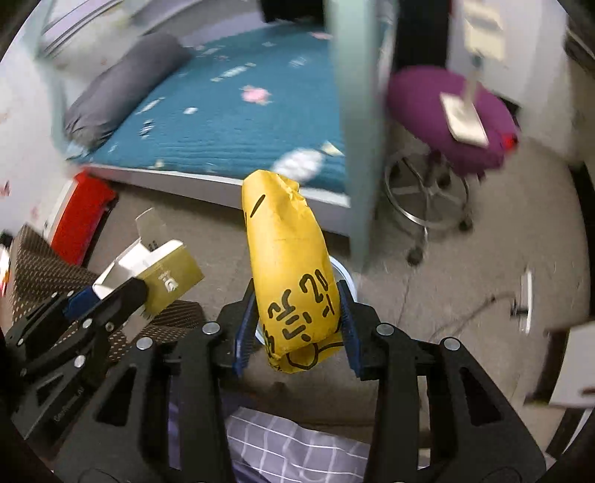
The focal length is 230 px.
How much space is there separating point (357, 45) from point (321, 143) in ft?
0.84

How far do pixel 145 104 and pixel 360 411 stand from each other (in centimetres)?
161.3

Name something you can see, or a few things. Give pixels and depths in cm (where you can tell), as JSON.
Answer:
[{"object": "red box", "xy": [80, 219]}, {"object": "brown dotted tablecloth", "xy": [45, 275]}, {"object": "yellow padded mailer", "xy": [286, 260], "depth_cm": 9.3}]

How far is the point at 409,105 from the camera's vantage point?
358 mm

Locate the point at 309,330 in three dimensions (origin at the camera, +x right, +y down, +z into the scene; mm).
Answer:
(4, 40, 84)

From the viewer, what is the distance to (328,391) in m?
0.58

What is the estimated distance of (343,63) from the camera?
0.16m

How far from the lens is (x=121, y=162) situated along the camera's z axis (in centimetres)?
65.7

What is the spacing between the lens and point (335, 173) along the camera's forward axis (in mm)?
367

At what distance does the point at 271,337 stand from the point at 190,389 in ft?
0.13

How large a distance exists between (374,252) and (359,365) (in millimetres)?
715

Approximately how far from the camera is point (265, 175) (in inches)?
4.53

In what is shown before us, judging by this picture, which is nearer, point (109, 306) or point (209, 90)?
point (109, 306)

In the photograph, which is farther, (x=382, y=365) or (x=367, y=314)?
(x=367, y=314)

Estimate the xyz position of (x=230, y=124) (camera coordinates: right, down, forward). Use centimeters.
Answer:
(-17.3, -26.2, 51.9)

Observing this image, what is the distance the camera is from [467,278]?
618mm

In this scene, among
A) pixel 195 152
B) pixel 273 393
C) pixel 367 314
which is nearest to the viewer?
pixel 367 314

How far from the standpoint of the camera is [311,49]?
66.1cm
